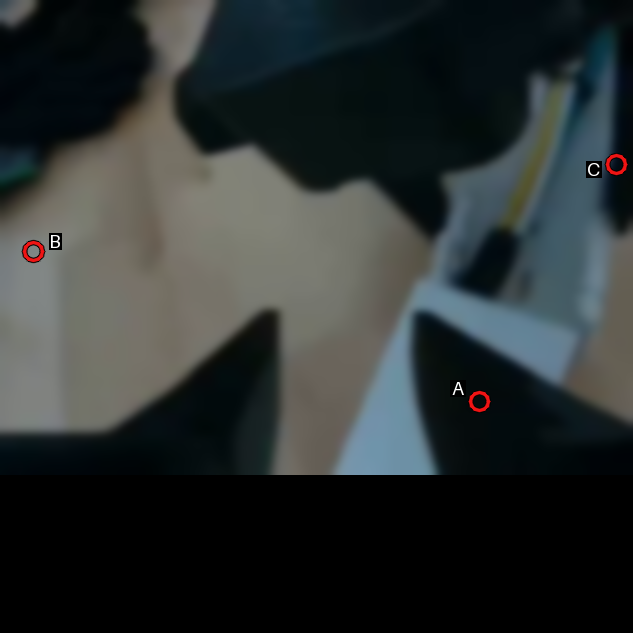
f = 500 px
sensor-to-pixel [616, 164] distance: 15.8 centimetres
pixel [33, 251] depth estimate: 35.1 centimetres
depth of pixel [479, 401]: 7.1 centimetres
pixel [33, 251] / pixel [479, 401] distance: 36.0 centimetres
